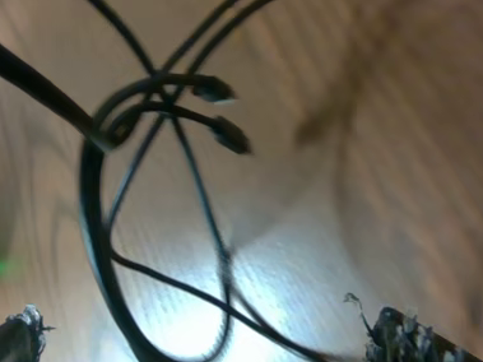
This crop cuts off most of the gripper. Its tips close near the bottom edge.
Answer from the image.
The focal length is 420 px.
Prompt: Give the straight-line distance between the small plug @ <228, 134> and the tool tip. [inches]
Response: 8.5

